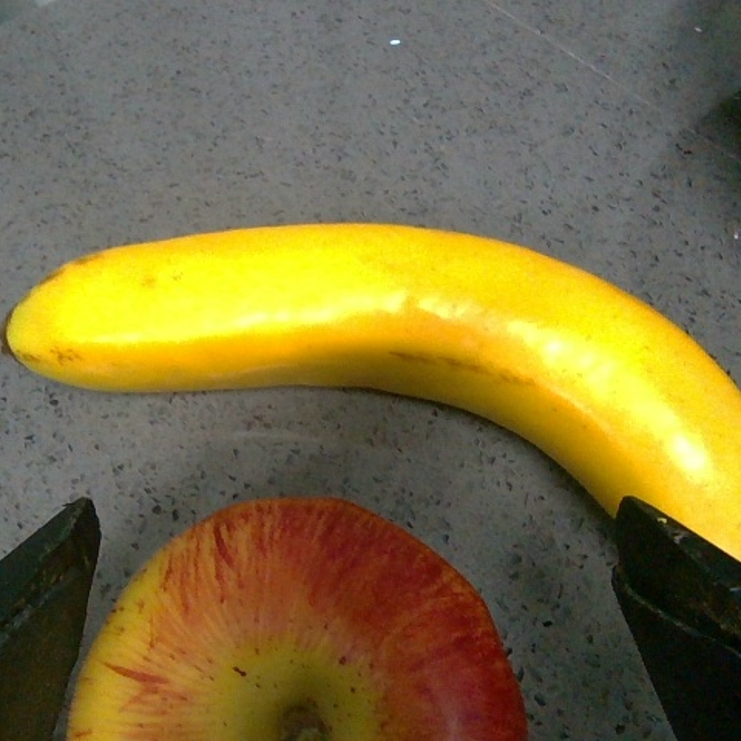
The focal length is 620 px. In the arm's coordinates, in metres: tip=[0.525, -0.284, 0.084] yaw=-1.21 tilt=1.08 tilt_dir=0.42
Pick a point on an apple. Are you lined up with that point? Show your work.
Apple: pixel (306, 635)
Spot straight below the gripper: (343, 509)
Gap right in the picture ~ -0.006 m
Gap up in the picture ~ -0.020 m
Picture right, in the arm's axes = (cos(yaw), sin(yaw)) = (cos(-1.21), sin(-1.21)) = (0.353, -0.936)
Picture up, in the arm's axes = (-sin(yaw), cos(yaw)) = (0.936, 0.353)
Move = gap right * picture right + gap up * picture up = -0.006 * (0.353, -0.936) + (-0.020) * (0.936, 0.353) = (-0.021, -0.001) m
New position = tip + move = (0.525, -0.284) + (-0.021, -0.001) = (0.504, -0.285) m
Length of the move = sqrt((-0.021)**2 + (-0.001)**2) = 0.021 m
Lined up (within 0.02 m)? 0.021 >= 0.02, so no
